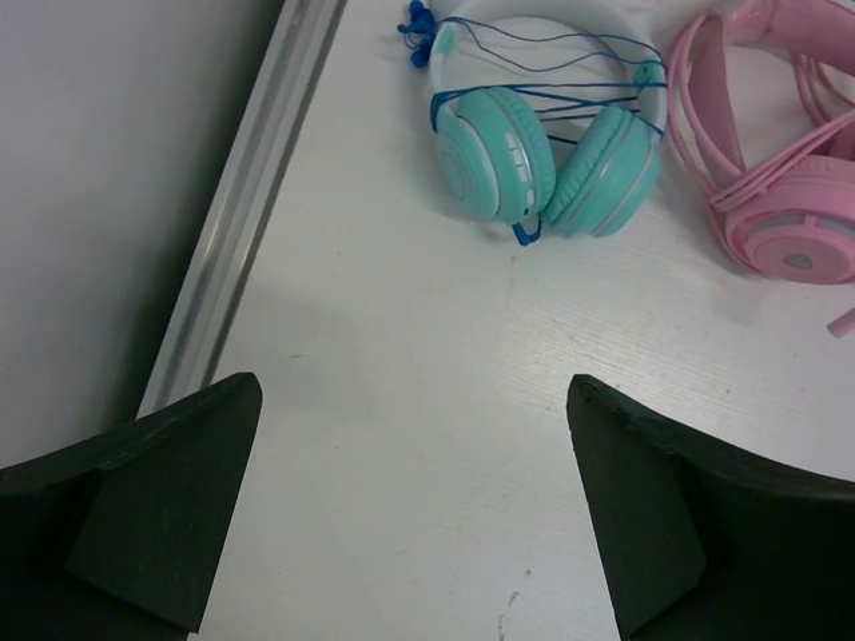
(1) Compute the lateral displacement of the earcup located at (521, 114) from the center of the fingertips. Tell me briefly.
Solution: Something like 2.4 inches right.
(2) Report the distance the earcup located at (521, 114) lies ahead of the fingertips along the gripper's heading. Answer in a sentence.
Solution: That'd be 8.5 inches.
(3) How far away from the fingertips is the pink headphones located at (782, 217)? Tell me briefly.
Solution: About 11.7 inches from the pink headphones located at (782, 217).
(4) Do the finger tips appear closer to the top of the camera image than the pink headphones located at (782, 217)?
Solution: No.
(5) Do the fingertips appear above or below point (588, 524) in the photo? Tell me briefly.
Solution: The fingertips appear above point (588, 524) in the photo.
